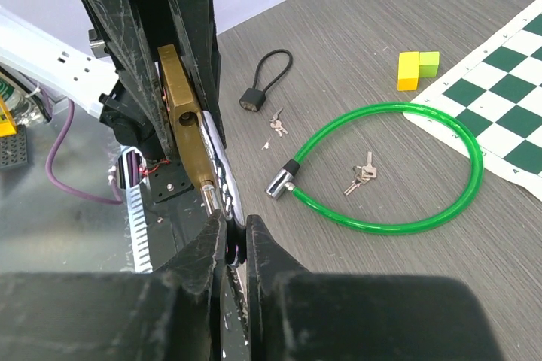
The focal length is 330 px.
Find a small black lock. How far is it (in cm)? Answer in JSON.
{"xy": [254, 97], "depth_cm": 52.6}
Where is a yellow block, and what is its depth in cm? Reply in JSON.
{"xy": [409, 58], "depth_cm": 45.3}
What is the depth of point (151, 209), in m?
0.499
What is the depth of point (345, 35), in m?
0.553
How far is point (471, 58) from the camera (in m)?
0.450
